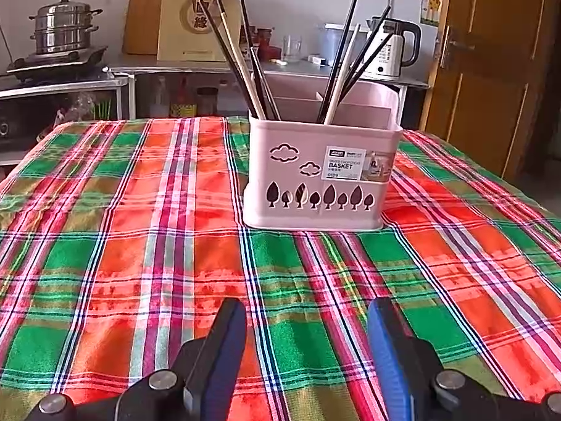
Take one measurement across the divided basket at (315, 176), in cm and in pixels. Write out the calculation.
Actual size ≈ 13.8 cm
Edges: (250, 149), (393, 160)
Size in the image = sqrt((393 - 250)^2 + (160 - 149)^2) = 143 px
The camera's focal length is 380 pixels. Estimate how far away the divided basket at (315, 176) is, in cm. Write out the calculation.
Distance = focal length * actual size / size in the image = 380 * 13.8 / 143 = 36.7 cm
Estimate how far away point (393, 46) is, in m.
1.296
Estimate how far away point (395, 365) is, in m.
0.086
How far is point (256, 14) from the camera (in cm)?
152.6
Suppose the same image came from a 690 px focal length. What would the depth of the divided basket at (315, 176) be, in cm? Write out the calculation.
Distance = focal length * actual size / size in the image = 690 * 13.8 / 143 = 66.6 cm
